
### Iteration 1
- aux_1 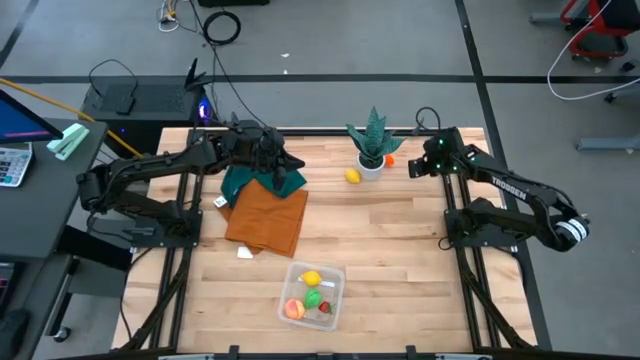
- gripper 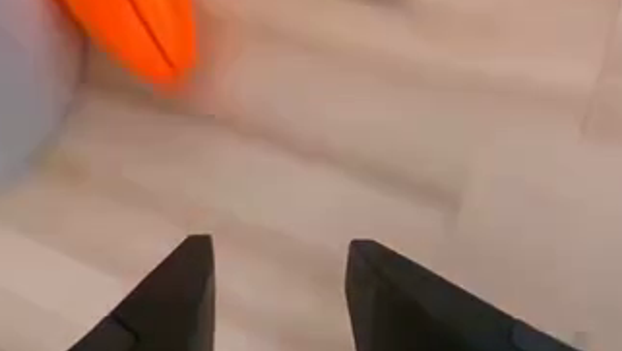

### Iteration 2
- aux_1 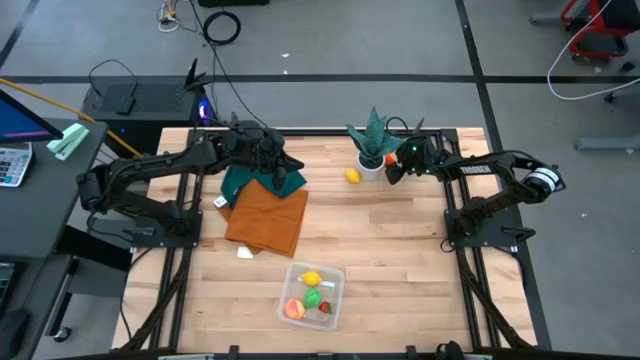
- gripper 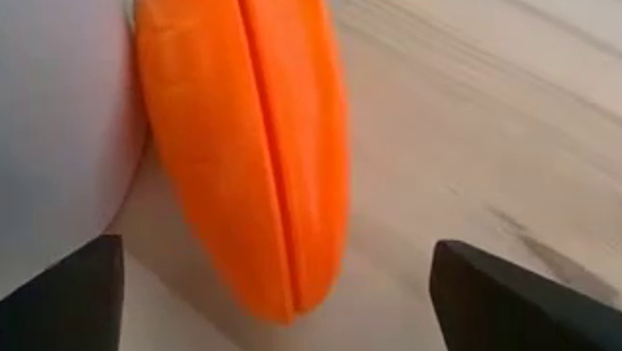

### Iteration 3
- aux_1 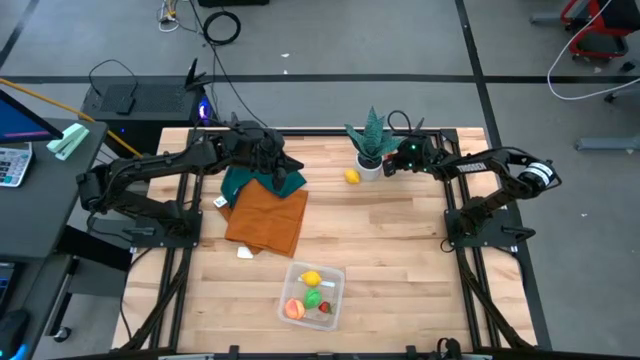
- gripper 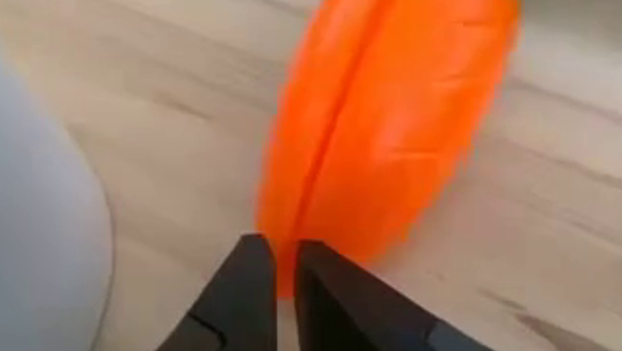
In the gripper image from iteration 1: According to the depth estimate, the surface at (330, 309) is 6.8 inches from the camera.
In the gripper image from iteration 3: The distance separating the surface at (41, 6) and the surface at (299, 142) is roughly 4.0 inches.
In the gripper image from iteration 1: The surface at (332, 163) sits 7.0 inches from the camera.
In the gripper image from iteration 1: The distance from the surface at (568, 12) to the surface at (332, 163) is 2.8 inches.
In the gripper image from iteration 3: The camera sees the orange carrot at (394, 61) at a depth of 4.6 inches.
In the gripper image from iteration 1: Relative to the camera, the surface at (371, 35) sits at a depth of 7.2 inches.
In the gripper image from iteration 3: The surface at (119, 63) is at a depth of 6.3 inches.
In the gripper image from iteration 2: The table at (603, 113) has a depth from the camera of 5.8 inches.
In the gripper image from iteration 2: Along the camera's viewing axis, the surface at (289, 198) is 3.9 inches out.
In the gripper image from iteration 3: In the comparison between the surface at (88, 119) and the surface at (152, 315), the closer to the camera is the surface at (152, 315).
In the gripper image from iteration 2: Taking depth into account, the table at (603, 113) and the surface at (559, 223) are 1.1 inches apart.
